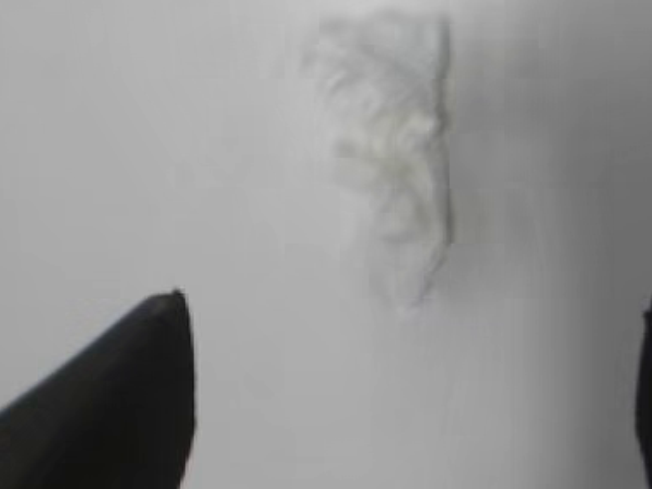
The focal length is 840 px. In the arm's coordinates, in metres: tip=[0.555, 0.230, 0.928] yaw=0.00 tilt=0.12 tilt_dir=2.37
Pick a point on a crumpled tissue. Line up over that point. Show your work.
Crumpled tissue: at (386, 150)
Where the gripper would land: (446, 110)
Offset right in the image: about -0.019 m
Offset up in the image: about -0.013 m
Image right, in the arm's axes = (cos(yaw), sin(yaw)) = (cos(0.00), sin(0.00)) = (1.000, 0.000)
Image up, in the arm's axes = (-sin(yaw), cos(yaw)) = (0.000, 1.000)
Move = offset right * image right + offset up * image up = -0.019 * (1.000, 0.000) + (-0.013) * (0.000, 1.000) = (-0.019, -0.013) m
Target = tip + move = (0.555, 0.230) + (-0.019, -0.013) = (0.536, 0.217) m
Distance to move = sqrt((-0.019)^2 + (-0.013)^2) = 0.023 m
Lined up before the move (within 0.02 m)? 0.023 >= 0.02, so no
